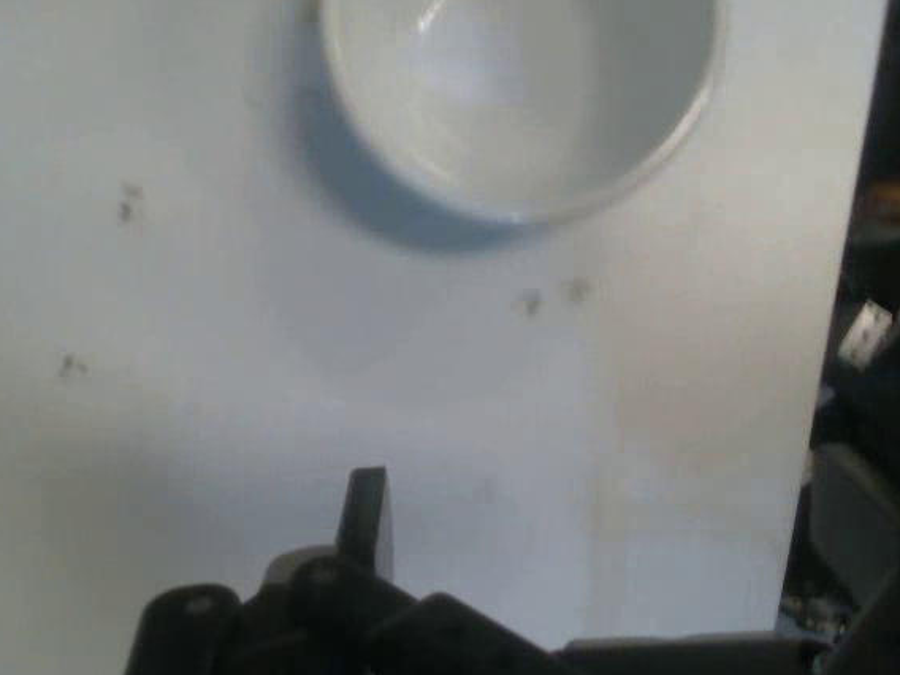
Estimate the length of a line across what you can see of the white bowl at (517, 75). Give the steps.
Physical size ≈ 14.3 cm
Edges: (331, 85), (712, 85)
Size in the image = 712 − 331 = 381 px
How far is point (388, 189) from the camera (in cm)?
41.3
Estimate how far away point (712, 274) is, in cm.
40.9
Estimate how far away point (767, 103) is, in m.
0.409
